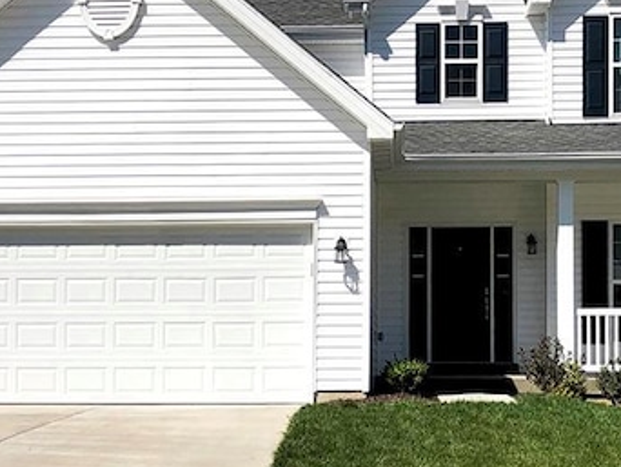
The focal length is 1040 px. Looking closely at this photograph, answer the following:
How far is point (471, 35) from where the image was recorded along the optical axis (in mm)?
16544

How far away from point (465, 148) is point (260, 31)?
354 cm

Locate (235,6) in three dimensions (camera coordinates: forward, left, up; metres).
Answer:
(13.04, 0.96, 2.87)

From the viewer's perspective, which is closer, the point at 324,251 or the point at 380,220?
the point at 324,251

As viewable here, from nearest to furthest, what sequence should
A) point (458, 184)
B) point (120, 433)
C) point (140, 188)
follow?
1. point (120, 433)
2. point (140, 188)
3. point (458, 184)

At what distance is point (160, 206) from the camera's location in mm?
13480

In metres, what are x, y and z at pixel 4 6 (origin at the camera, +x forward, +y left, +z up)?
(13.51, 3.97, 2.95)

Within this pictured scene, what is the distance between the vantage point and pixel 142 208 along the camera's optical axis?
44.3ft

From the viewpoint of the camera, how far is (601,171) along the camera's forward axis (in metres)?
14.5

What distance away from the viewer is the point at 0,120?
13.6 metres

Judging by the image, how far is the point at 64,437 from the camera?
36.9ft

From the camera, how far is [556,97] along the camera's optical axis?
16.0 m

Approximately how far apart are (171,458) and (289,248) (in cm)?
401

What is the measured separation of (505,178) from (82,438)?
7.10 metres

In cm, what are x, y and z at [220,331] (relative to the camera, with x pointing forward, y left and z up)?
(1351, 115, -125)

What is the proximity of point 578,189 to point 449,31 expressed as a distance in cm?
328

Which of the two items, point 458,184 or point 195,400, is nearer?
point 195,400

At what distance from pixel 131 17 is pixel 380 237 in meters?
5.42

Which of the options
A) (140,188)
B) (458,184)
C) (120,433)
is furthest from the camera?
(458,184)

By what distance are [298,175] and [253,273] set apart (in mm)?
1403

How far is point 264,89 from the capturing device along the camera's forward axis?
523 inches

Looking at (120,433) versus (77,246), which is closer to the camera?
(120,433)

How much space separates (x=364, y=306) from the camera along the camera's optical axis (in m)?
13.2
